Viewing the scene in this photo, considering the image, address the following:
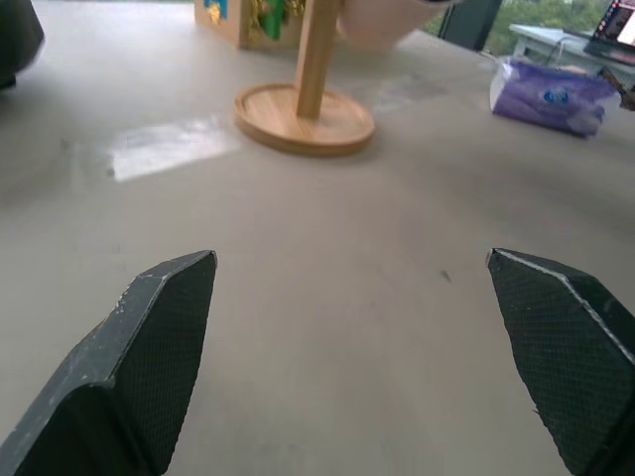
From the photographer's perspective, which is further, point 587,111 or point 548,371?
point 587,111

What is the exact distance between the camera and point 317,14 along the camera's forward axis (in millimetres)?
275

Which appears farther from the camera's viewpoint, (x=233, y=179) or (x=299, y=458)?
(x=233, y=179)

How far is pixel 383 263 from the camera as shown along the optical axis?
8.65 inches

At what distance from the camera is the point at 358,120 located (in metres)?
0.348

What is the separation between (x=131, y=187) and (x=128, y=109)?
111mm

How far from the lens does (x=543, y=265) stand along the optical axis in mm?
80

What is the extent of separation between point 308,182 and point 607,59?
3.421ft

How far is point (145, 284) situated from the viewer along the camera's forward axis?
7.2 centimetres

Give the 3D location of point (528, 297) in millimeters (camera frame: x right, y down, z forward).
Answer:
(44, 12, 82)

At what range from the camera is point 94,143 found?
0.840ft

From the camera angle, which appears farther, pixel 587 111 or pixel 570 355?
pixel 587 111

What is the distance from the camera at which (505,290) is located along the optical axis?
9.1cm

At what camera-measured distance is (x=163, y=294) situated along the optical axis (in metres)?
0.071

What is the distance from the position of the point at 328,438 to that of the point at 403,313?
2.98 inches

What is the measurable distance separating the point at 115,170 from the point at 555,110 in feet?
1.482

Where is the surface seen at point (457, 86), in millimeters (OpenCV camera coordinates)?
(187, -207, 521)

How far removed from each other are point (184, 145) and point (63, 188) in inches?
3.44

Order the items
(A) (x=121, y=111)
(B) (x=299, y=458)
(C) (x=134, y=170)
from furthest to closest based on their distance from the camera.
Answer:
(A) (x=121, y=111) > (C) (x=134, y=170) > (B) (x=299, y=458)

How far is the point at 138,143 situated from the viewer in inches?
10.50

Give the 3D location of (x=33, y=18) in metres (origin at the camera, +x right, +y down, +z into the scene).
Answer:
(-0.201, -0.158, 0.271)

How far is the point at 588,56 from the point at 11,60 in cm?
118.1

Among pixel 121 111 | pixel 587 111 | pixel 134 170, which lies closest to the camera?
pixel 134 170
